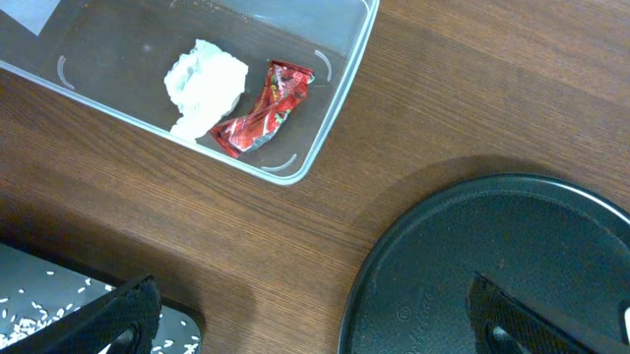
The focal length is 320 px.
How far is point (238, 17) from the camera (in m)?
0.354
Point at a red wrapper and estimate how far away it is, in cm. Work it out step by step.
Position in the image: (241, 134)
Endpoints: (225, 151), (299, 67)
Apparent size = √((299 - 225)² + (151 - 67)²) = 112 px
True size ≈ 11.1 cm
Depth = focal length × true size / apparent size = 320 × 11.1 / 112 = 31.7 cm
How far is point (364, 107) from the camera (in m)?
0.346
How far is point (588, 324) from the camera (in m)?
0.313
